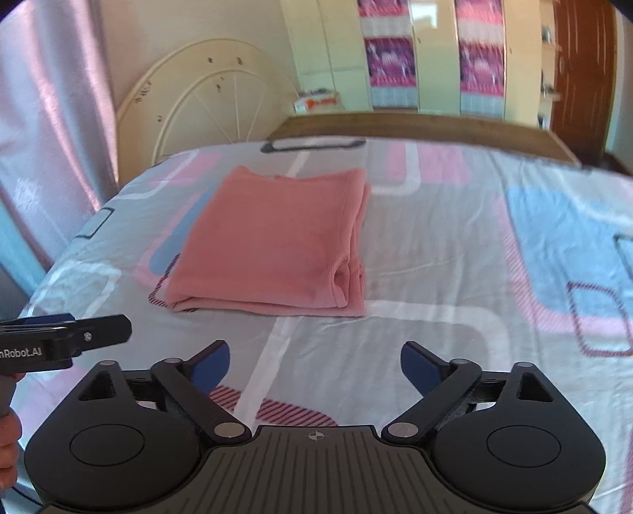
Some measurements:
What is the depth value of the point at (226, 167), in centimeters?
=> That's 65.2 centimeters.
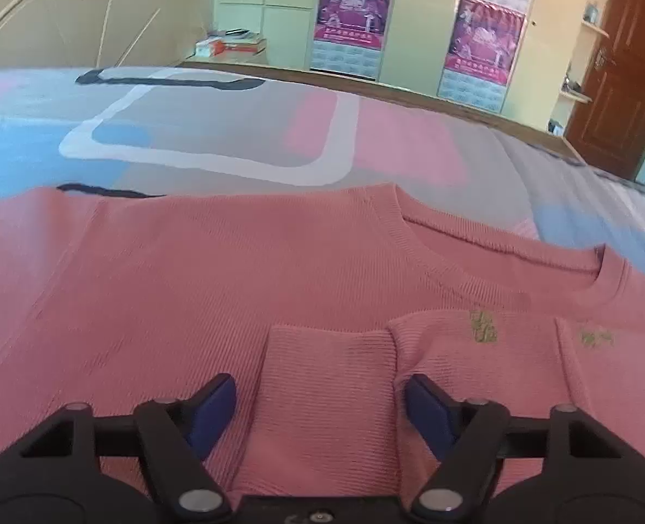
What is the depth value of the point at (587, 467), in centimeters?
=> That's 5.9 centimeters.
